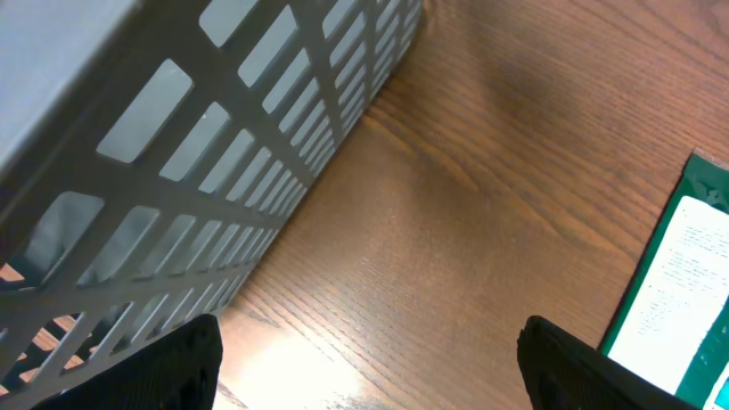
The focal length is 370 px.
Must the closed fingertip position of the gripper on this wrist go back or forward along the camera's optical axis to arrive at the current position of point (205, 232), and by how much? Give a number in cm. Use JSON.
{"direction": "forward", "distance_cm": 7.0}

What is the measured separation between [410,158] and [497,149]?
7.4 centimetres

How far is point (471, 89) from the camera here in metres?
0.323

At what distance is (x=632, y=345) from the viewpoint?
10.70 inches

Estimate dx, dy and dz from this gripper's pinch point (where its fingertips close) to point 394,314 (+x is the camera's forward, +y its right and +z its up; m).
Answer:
(0.202, 0.023, -0.054)

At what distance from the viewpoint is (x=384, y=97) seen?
327mm

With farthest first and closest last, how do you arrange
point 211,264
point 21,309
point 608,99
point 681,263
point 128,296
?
point 608,99 → point 681,263 → point 211,264 → point 128,296 → point 21,309

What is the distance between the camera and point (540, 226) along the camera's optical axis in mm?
301

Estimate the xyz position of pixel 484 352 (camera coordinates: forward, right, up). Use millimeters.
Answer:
(289, 92, -115)

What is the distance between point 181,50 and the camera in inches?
3.32

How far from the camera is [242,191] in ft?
0.571

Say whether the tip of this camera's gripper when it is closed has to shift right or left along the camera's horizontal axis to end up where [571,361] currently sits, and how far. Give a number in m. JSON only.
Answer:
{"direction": "right", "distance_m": 0.041}

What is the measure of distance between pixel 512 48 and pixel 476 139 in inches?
3.59

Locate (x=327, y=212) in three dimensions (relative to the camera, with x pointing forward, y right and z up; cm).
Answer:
(31.3, -3.3, -0.6)

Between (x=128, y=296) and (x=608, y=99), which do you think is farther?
(x=608, y=99)

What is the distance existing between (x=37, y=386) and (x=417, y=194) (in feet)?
0.829

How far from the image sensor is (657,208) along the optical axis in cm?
29.7

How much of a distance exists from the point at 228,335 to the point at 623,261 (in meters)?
0.325

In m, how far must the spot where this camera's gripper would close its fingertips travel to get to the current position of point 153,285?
0.104

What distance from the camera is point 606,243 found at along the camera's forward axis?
0.296 meters

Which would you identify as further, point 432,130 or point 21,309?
point 432,130

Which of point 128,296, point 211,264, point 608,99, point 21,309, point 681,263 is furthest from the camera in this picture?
point 608,99

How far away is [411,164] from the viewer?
31.6 centimetres

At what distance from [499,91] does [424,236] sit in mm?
143

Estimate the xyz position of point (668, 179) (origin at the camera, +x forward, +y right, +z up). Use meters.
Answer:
(0.300, 0.247, 0.022)

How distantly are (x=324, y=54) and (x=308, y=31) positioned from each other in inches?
0.94
